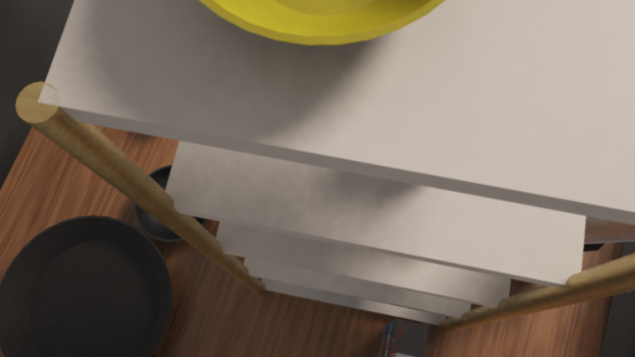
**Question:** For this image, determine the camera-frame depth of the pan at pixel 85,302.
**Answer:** Close to 875 mm.

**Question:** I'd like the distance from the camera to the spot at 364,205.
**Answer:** I'd estimate 382 mm.

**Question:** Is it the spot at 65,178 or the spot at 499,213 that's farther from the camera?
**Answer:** My answer is the spot at 65,178.

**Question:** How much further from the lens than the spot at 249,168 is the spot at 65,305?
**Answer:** It's 483 mm deeper.

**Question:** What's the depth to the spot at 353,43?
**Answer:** 231 mm from the camera.

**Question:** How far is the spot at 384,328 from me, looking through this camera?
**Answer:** It's roughly 843 mm from the lens.

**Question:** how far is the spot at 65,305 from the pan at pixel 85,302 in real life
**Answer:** Estimated: 29 mm.

